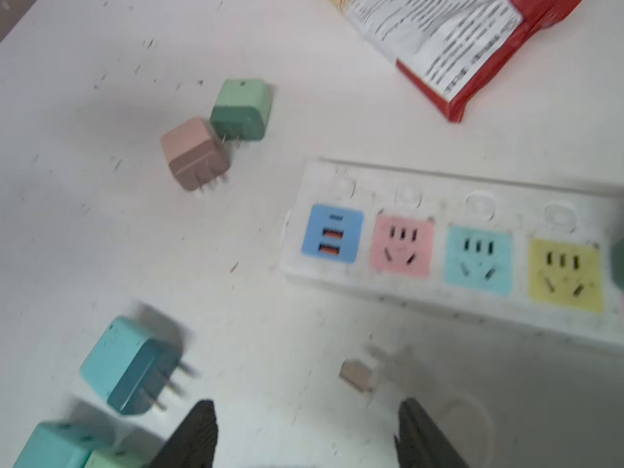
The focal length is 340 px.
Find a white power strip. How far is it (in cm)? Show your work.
Position in the image: (529, 213)
Endpoints: (530, 328), (560, 189)
Span in the image = √((560 - 530)² + (328 - 189)²) = 142 px
Physical span ≈ 8.0 cm
Distance from the camera = focal length · physical span / span in the image = 340 · 8.0 / 142 = 19.2 cm
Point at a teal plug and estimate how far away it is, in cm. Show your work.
Position in the image: (127, 369)
Endpoints: (96, 344), (162, 390)
Span in the image = √((162 - 96)² + (390 - 344)²) = 80 px
Physical span ≈ 4.9 cm
Distance from the camera = focal length · physical span / span in the image = 340 · 4.9 / 80 = 20.8 cm
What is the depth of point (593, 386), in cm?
18.0
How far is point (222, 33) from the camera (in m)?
0.362
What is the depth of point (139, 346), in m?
0.206
